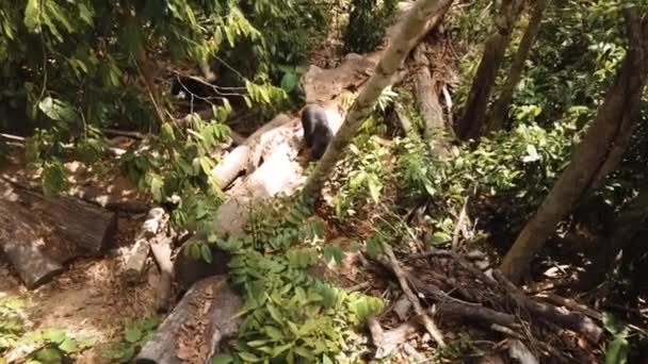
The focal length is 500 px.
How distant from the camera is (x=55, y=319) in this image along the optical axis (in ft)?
14.9

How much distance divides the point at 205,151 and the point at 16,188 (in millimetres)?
2502

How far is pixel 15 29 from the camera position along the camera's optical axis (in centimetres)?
290

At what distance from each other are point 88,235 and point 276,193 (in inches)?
78.1

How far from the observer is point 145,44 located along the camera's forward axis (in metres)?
3.82

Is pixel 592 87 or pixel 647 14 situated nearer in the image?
pixel 647 14

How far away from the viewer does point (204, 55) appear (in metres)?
3.74

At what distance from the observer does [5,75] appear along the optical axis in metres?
3.79

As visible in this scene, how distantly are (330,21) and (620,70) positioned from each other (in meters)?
6.05

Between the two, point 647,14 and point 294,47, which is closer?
point 647,14

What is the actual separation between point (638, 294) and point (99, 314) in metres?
4.65

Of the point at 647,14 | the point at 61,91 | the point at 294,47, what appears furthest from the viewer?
the point at 294,47

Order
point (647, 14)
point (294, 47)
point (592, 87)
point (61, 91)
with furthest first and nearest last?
1. point (294, 47)
2. point (592, 87)
3. point (61, 91)
4. point (647, 14)

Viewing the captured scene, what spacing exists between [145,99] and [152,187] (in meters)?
1.12

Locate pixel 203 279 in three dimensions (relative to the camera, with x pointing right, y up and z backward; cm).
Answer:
(-105, -85, -436)

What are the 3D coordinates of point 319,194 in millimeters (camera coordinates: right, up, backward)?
(-47, -120, -4910)

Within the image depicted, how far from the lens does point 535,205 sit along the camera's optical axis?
455 centimetres

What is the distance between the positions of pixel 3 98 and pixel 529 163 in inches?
188

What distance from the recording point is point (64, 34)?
3307 millimetres

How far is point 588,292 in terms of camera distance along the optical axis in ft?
13.7

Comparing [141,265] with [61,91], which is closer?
[61,91]

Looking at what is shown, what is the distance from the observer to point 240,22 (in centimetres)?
401

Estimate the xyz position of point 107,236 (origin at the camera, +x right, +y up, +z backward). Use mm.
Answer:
(-2267, -574, -5258)
